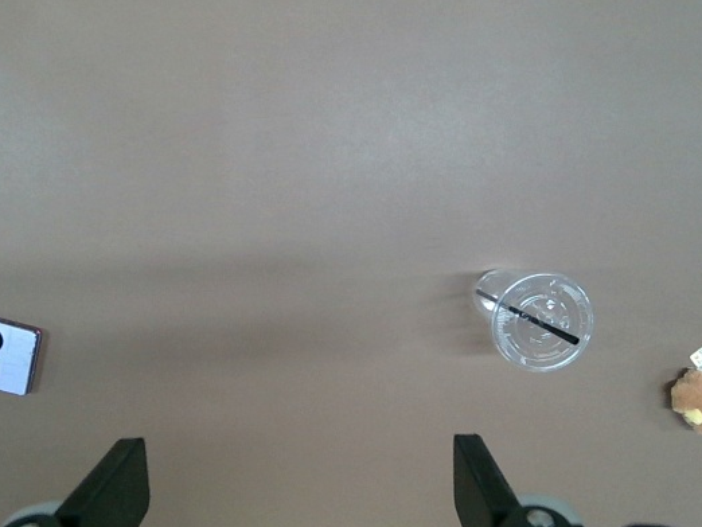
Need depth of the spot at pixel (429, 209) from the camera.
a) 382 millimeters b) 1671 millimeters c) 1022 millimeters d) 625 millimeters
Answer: d
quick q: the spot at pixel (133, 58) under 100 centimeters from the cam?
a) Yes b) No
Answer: a
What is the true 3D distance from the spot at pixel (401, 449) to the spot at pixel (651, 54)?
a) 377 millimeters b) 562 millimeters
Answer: b
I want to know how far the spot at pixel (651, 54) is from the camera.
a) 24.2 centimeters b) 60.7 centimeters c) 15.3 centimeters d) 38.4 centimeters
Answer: b
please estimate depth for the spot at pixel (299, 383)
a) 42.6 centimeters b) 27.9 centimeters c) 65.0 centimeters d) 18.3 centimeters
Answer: c
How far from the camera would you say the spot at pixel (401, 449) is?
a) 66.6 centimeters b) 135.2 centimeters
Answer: a
